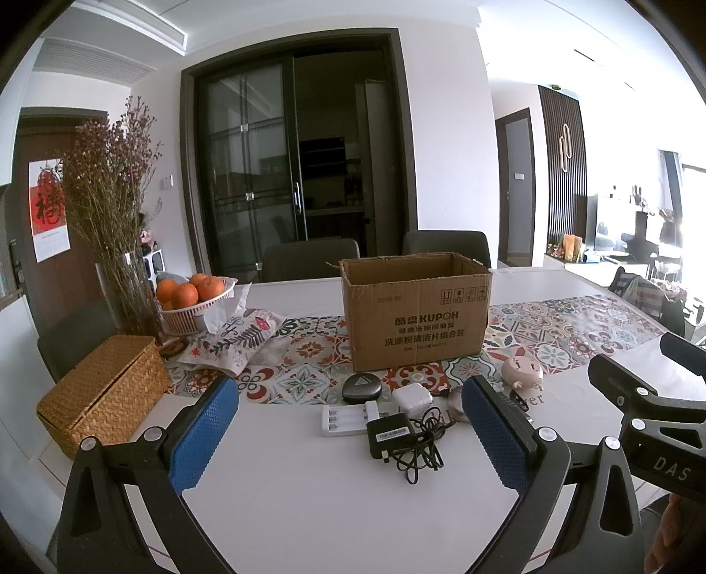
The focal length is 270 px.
If a gripper meant to grasp the leftmost of the floral tissue pouch at (238, 339) or the white battery charger at (349, 419) in the image slipped onto the other one, which did it end up grasping? -> the white battery charger
If the arm must approach the white cube-shaped plug at (411, 398) from the side without crossing over the floral tissue pouch at (238, 339) in the image, should it come from the right or left? -> right
If someone subtracted the length of the open brown cardboard box at (417, 318) from the length of the white cube-shaped plug at (411, 398) and got a positive number, did they make an error? -> yes
